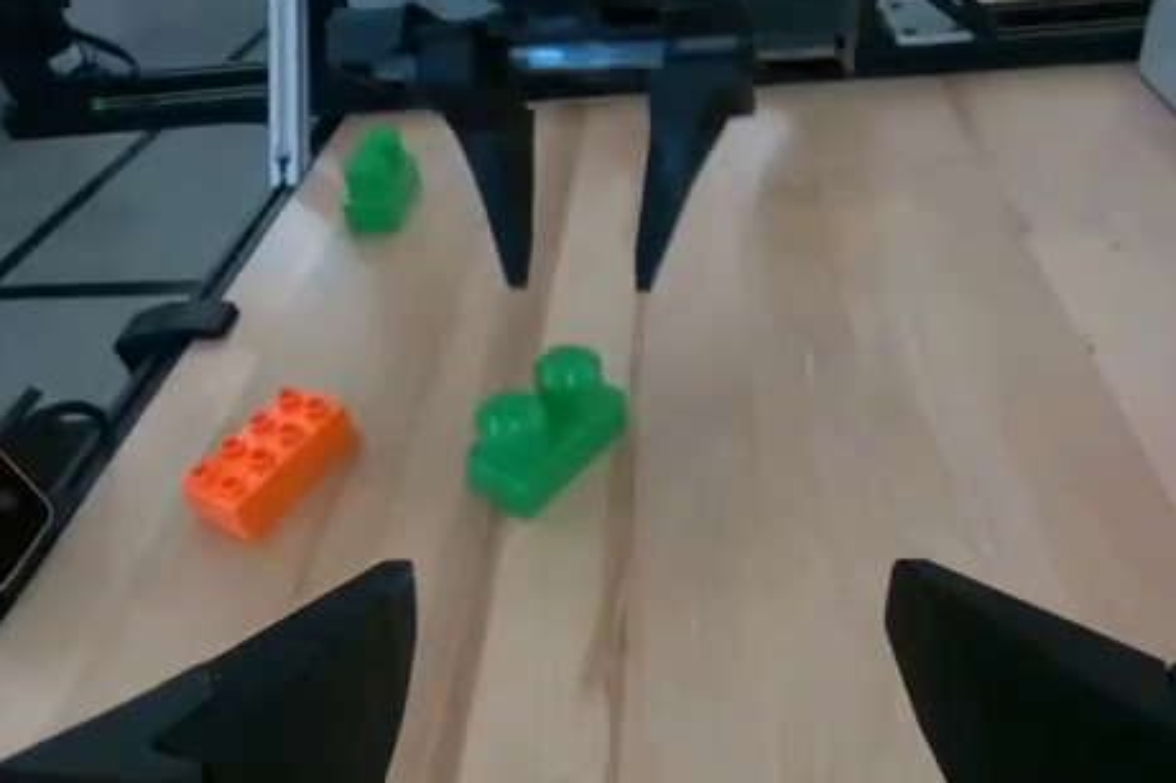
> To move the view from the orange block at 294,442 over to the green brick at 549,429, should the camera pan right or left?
Right
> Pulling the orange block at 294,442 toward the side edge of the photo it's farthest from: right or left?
Right
